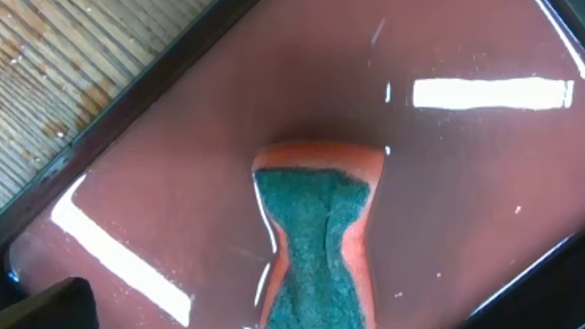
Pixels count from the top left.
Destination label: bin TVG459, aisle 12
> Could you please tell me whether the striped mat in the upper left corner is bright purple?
No, it's beige and brown.
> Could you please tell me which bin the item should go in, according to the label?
Bin TVG459
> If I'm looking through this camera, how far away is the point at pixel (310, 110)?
About 21.6 centimetres
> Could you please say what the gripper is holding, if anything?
The gripper doesn't appear to be holding anything.
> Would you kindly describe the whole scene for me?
A sponge with a green scouring side and an orange body lies on a glossy reddish-brown surface with a dark rim. Bright light reflections shine on the surface, and a ridged, bamboo-like mat is visible in the upper left. Dark shapes appear at the lower corners.
